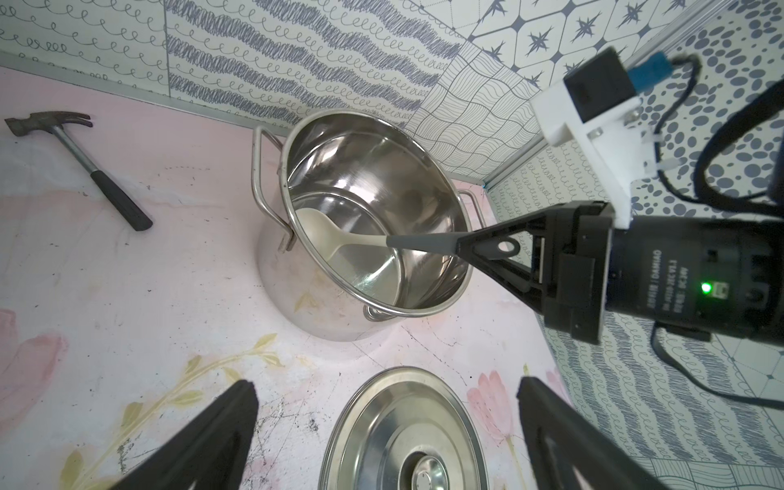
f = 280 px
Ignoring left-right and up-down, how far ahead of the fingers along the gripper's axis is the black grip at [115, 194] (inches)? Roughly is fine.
About 10 in, forward only.
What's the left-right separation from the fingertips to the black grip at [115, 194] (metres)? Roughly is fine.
Approximately 0.31 m left.
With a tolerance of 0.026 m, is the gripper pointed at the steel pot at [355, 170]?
No.
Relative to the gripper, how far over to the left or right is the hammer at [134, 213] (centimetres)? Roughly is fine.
That's 29 cm left.
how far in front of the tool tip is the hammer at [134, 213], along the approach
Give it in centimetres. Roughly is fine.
The hammer at [134, 213] is 24 cm ahead.
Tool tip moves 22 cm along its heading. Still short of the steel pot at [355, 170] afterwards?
Yes.
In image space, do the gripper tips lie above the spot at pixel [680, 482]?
Yes.
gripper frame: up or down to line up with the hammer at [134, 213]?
It's down.
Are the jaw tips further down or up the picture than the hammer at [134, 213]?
In the picture, the jaw tips appear further down.
